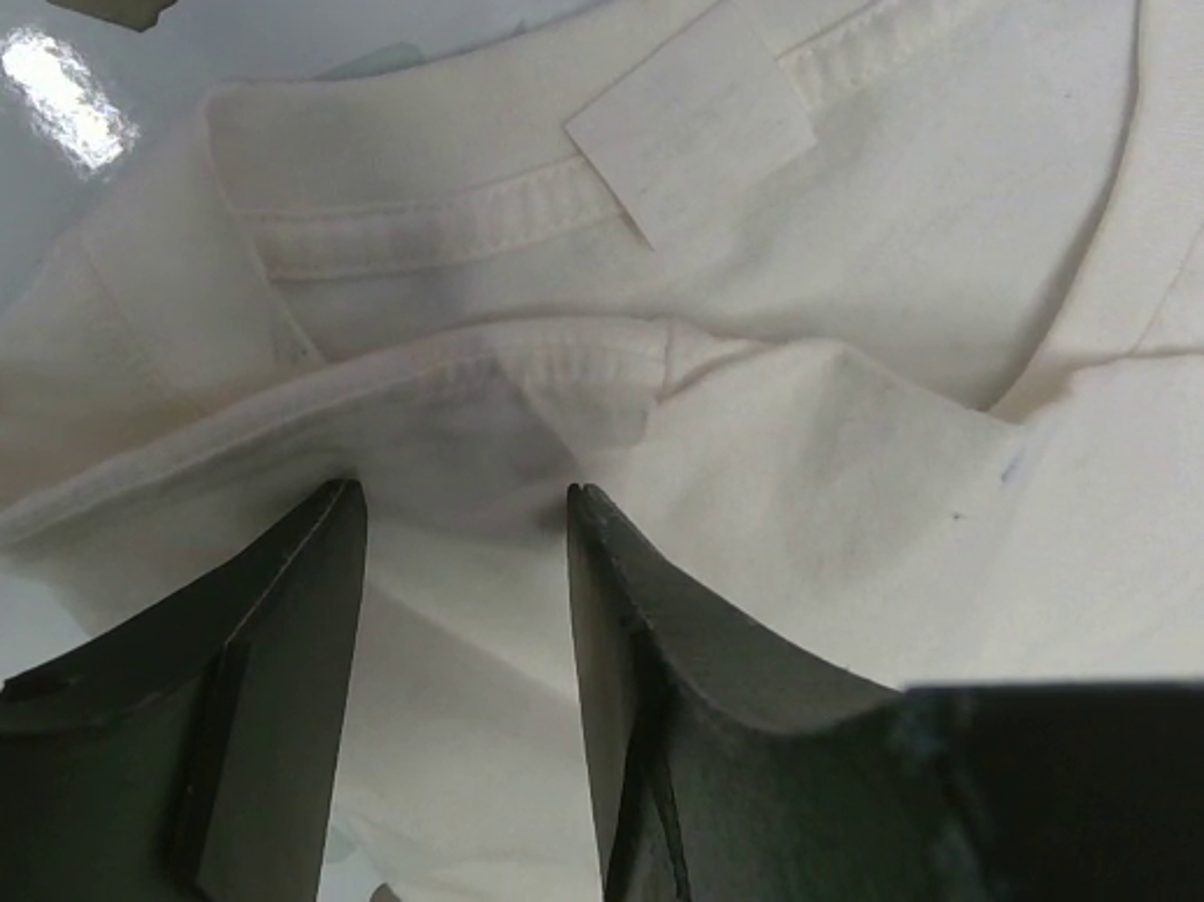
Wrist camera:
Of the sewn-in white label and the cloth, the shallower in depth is the sewn-in white label.
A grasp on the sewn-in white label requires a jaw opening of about 3.1 centimetres.
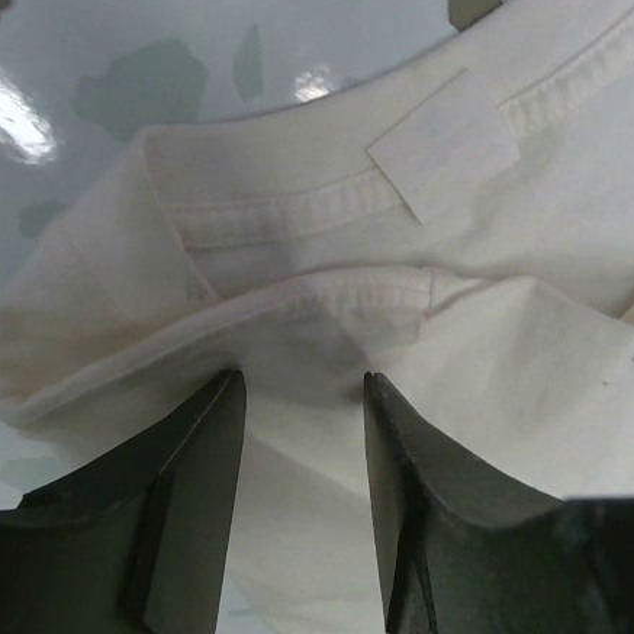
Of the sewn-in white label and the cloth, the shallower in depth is the sewn-in white label.
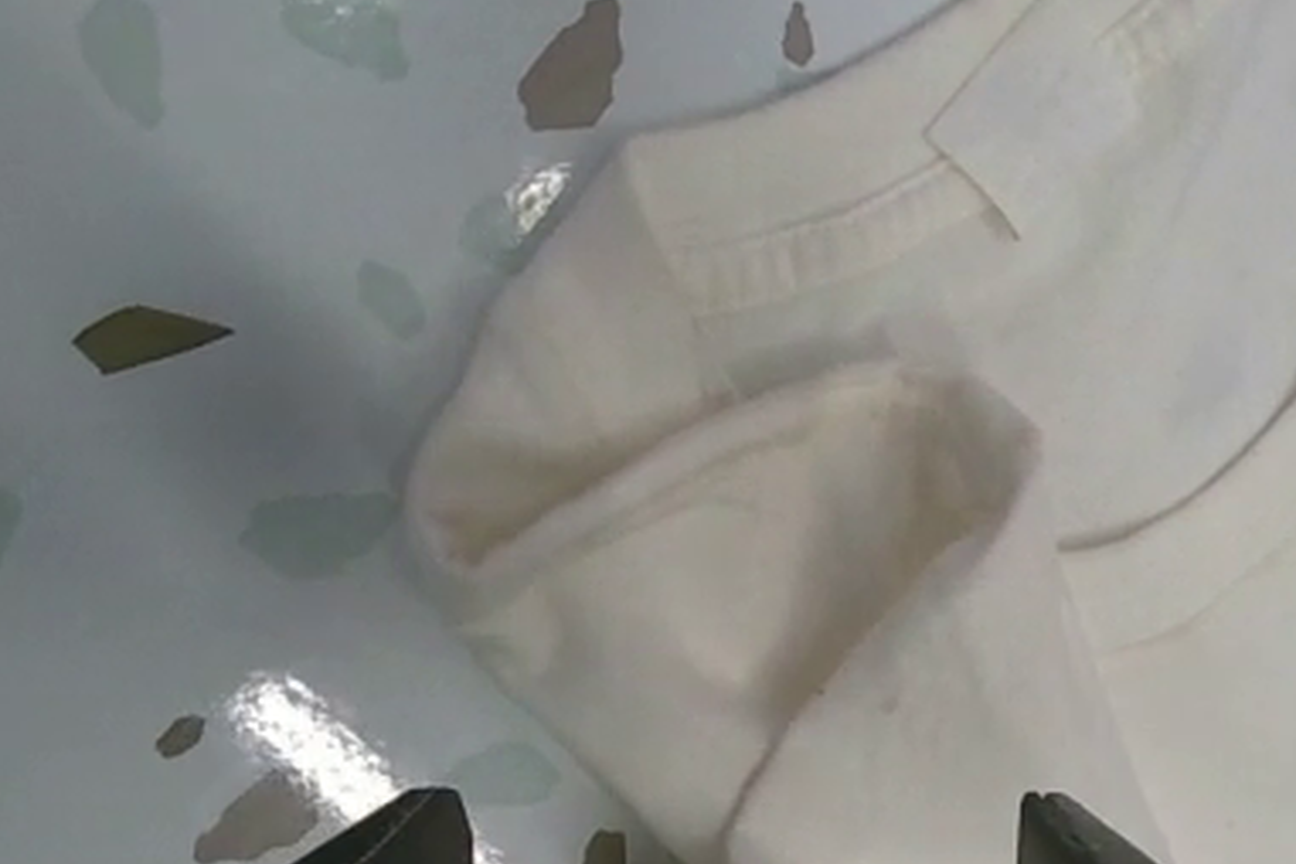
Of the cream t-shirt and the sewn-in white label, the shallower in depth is the sewn-in white label.
